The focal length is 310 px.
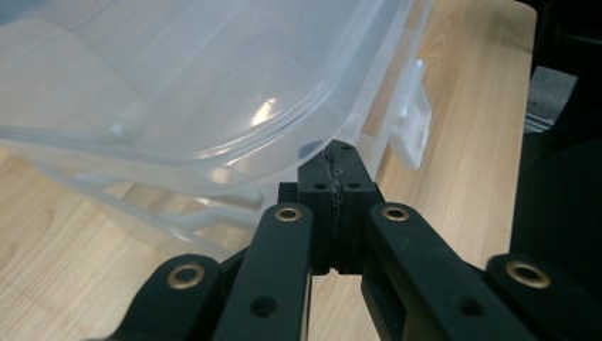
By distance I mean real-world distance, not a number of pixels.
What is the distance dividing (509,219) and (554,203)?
6.4 cm

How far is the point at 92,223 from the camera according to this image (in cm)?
24.7

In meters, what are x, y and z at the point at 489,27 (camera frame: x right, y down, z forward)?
(0.269, -0.205, 0.438)

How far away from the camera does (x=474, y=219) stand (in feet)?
0.900

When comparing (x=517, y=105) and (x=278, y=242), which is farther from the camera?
(x=517, y=105)

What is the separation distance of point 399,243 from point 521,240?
28.7cm

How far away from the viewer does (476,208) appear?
0.922 feet

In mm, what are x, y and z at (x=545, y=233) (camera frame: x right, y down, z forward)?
(228, 59, 285)

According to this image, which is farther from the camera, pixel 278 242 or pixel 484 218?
pixel 484 218

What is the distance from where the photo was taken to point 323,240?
8.6 centimetres

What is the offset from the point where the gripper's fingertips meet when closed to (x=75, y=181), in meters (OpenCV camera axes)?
(-0.206, 0.007, 0.155)

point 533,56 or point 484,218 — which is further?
point 533,56

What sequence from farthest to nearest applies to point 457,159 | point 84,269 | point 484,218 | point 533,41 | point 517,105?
point 533,41 > point 517,105 > point 457,159 > point 484,218 > point 84,269

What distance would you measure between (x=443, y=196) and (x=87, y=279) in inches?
11.83

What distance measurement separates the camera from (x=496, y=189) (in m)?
0.293

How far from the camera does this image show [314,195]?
0.085 m

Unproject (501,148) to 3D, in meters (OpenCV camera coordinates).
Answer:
(0.210, -0.023, 0.320)

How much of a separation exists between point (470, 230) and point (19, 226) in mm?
372

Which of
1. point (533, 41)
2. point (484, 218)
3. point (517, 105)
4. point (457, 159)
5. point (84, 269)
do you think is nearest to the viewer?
point (84, 269)

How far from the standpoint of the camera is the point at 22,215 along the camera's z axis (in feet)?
0.810

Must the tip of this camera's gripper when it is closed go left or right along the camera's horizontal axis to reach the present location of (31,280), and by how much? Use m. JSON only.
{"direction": "left", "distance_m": 0.205}

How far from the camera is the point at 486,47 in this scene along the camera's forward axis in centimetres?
41.2

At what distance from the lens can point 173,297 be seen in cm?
5.4

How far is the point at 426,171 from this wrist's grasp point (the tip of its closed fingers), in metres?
0.218

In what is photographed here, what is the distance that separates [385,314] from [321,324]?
0.550 ft

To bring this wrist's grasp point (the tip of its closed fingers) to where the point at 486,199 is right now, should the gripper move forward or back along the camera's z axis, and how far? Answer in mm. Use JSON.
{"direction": "forward", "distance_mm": 175}

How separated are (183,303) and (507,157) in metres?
0.352
